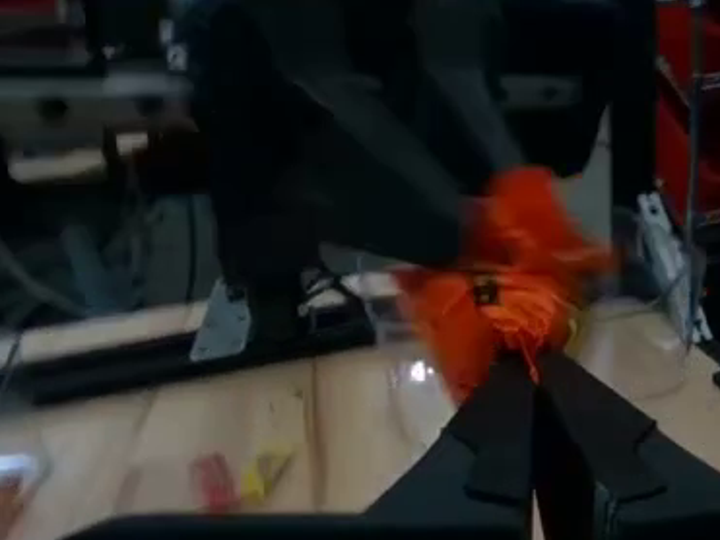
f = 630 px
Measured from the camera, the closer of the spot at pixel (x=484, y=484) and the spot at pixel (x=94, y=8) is the spot at pixel (x=484, y=484).
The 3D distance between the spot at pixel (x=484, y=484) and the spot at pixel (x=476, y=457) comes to 0.6 cm.
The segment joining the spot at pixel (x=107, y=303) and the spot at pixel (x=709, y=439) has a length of 279.2 cm.
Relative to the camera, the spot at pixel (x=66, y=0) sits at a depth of 15.4 cm.
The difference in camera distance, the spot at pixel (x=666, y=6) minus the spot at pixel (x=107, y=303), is -150.0 cm.
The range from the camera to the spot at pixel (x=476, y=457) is 6.6 cm.
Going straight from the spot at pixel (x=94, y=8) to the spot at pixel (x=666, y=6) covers 155.1 cm.
